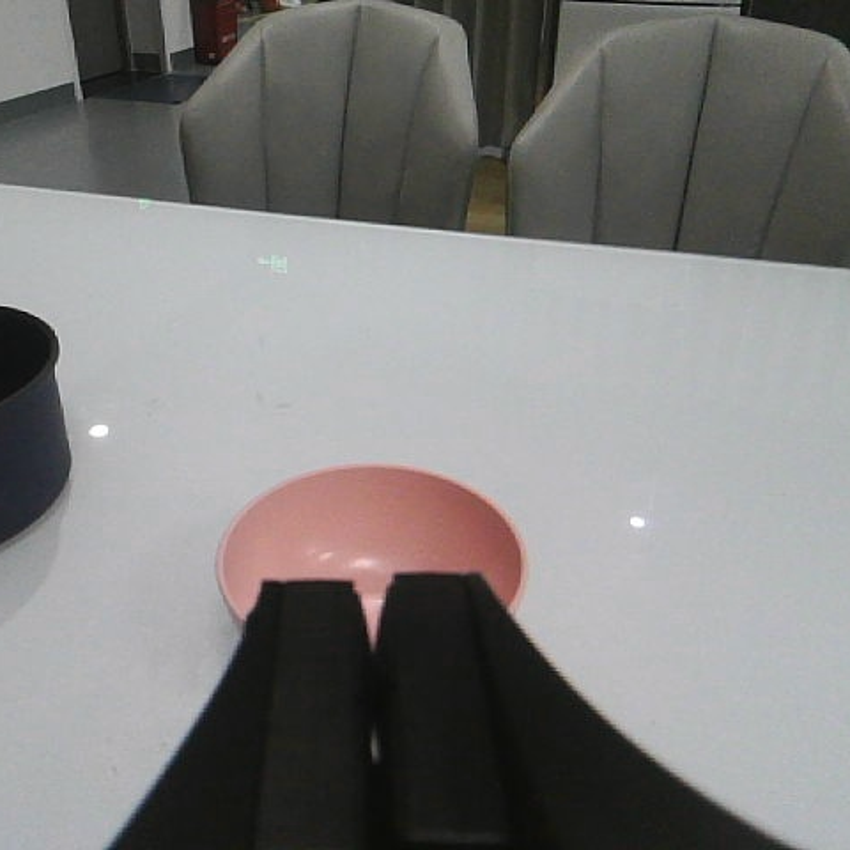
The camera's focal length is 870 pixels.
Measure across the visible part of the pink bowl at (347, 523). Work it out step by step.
Real size ~ 13.1 cm
Opposite edges: (220, 550), (521, 550)
Size in the image = 521 - 220 = 301 px
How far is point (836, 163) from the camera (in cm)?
109.0
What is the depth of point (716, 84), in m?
1.197
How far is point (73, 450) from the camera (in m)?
0.554
